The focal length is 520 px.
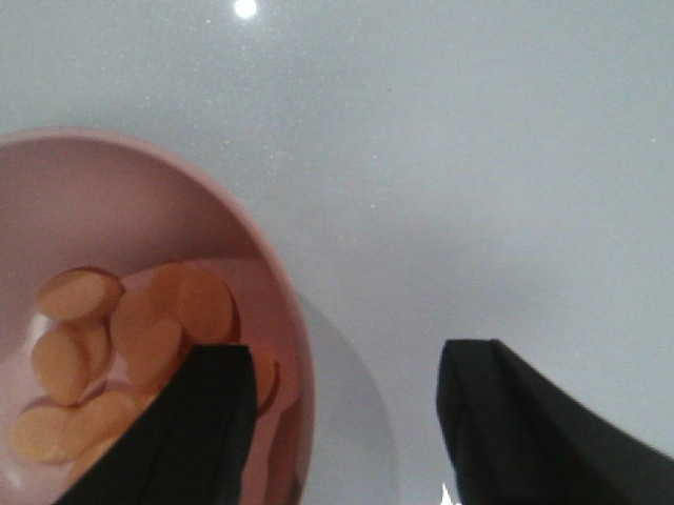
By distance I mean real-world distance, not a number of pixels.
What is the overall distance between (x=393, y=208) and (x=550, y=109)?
0.213 feet

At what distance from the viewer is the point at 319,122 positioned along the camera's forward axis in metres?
0.190

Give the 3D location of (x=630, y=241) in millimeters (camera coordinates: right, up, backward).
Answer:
(100, 0, -177)

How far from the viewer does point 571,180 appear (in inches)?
7.12

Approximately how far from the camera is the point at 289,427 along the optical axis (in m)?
0.142

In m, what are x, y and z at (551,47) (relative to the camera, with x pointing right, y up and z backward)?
(0.077, 0.068, -0.186)

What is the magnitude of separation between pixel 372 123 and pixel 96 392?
13.5 centimetres

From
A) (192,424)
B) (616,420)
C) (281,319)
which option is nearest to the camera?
(192,424)

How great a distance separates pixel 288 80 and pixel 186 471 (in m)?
0.150

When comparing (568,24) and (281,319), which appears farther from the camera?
(568,24)

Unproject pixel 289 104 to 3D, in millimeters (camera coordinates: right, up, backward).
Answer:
(-17, 50, -191)

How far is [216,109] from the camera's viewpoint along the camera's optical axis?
19.1cm

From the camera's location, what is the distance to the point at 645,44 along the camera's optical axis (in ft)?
0.599

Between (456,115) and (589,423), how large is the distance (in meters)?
0.131

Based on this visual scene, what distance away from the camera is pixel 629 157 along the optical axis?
0.180 m

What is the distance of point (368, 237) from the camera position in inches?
7.30

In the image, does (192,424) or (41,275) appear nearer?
(192,424)

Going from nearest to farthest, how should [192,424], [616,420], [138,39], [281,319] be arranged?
[192,424], [281,319], [616,420], [138,39]

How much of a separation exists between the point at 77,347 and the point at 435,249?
12.8 centimetres

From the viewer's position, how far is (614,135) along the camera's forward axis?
7.12 inches

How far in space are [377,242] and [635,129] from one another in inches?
3.81

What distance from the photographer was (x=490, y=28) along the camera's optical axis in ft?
0.617
